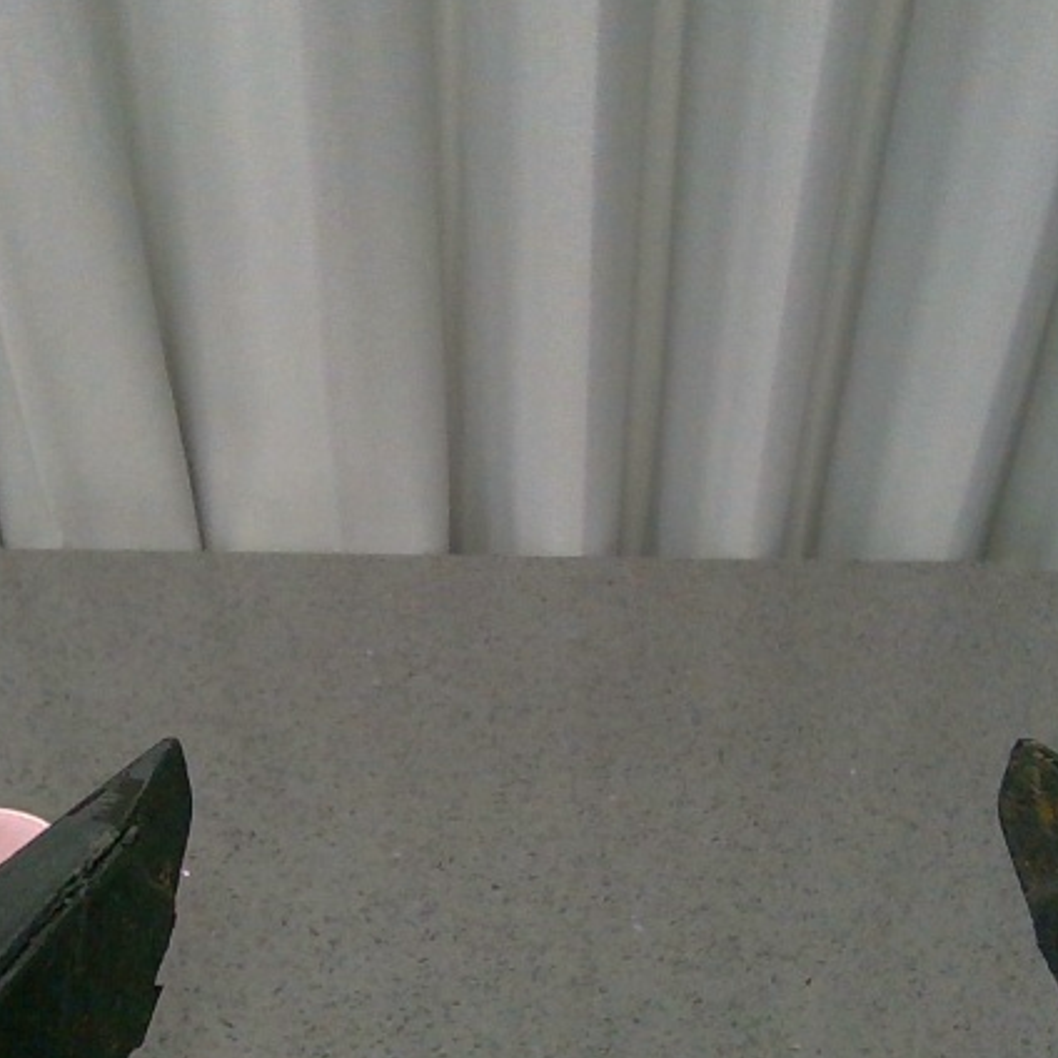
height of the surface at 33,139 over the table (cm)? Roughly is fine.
Roughly 28 centimetres
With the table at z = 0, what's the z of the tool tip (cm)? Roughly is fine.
Roughly 29 centimetres
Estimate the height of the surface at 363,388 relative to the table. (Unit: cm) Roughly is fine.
Roughly 12 centimetres
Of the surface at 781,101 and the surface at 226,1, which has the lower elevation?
The surface at 781,101
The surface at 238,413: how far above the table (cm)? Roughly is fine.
Roughly 10 centimetres
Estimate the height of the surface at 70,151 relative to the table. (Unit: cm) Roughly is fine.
Roughly 27 centimetres
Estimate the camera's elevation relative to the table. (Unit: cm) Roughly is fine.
Roughly 36 centimetres
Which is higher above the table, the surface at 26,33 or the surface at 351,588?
The surface at 26,33
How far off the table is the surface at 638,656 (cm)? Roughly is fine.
Roughly 0 centimetres
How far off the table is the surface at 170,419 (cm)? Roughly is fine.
Roughly 10 centimetres
